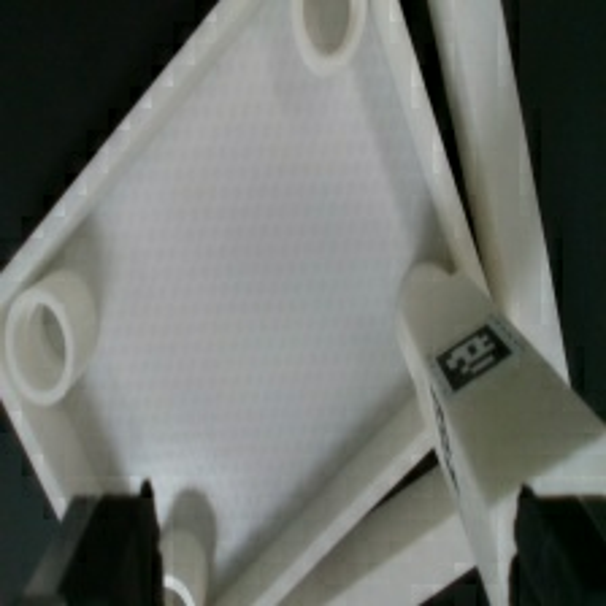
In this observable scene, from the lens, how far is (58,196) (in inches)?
8.80

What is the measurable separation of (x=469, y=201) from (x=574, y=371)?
8.5cm

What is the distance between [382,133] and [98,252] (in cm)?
15.2

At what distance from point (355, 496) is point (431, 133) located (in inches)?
4.25

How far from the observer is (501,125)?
0.634ft

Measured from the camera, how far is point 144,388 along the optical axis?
236mm

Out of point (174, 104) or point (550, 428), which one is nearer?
point (550, 428)

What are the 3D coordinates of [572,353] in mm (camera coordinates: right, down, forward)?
(146, 17, 236)

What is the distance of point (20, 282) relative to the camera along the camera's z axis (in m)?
0.203

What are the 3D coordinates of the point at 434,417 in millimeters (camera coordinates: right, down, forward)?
(49, 26, 165)

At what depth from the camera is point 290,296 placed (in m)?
0.230

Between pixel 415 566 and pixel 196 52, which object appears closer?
pixel 196 52

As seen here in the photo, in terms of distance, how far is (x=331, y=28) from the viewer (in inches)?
8.26

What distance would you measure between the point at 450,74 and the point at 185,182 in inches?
5.32

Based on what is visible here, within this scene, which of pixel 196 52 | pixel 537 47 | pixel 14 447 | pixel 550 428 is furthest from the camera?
pixel 14 447

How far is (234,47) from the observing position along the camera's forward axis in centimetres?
21.2

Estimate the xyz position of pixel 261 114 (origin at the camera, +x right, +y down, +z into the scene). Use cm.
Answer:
(-2.4, -5.2, 21.7)

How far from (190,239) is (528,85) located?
17.9 centimetres

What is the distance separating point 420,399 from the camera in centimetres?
19.5

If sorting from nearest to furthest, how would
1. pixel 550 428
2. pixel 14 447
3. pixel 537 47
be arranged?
1. pixel 550 428
2. pixel 537 47
3. pixel 14 447

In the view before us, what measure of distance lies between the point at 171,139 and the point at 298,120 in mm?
65

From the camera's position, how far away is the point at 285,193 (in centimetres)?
22.2

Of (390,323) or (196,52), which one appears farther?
(390,323)
